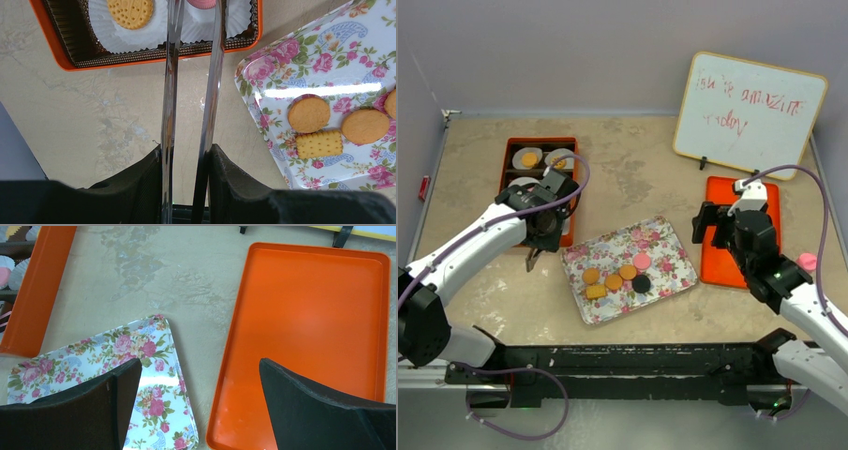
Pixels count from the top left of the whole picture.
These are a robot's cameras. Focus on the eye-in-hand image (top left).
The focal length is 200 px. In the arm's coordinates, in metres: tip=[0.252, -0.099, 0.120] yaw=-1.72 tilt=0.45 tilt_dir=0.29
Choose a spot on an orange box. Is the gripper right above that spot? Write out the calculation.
Orange box: pixel (154, 53)
Spot straight below the gripper: (212, 98)
Offset right in the image ≈ -0.049 m
Offset up in the image ≈ 0.057 m
Image right, in the arm's axes = (cos(yaw), sin(yaw)) = (cos(-1.72), sin(-1.72)) = (-0.149, -0.989)
Image up, in the arm's axes = (-sin(yaw), cos(yaw)) = (0.989, -0.149)
Move = offset right · image right + offset up · image up = -0.049 · (-0.149, -0.989) + 0.057 · (0.989, -0.149) = (0.064, 0.040) m
Target = tip + move = (0.252, -0.099) + (0.064, 0.040) = (0.316, -0.059) m
Length of the move = √(0.064² + 0.040²) = 0.075 m
Lined up (within 0.02 m)? 0.075 ≥ 0.02, so no
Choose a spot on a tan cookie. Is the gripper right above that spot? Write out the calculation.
Tan cookie: pixel (130, 12)
Spot straight below the gripper: (212, 98)
Offset right in the image ≈ -0.085 m
Offset up in the image ≈ 0.094 m
Image right, in the arm's axes = (cos(yaw), sin(yaw)) = (cos(-1.72), sin(-1.72)) = (-0.149, -0.989)
Image up, in the arm's axes = (-sin(yaw), cos(yaw)) = (0.989, -0.149)
Move = offset right · image right + offset up · image up = -0.085 · (-0.149, -0.989) + 0.094 · (0.989, -0.149) = (0.106, 0.070) m
Target = tip + move = (0.252, -0.099) + (0.106, 0.070) = (0.358, -0.029) m
Length of the move = √(0.106² + 0.070²) = 0.127 m
Lined up (within 0.02 m)? 0.127 ≥ 0.02, so no
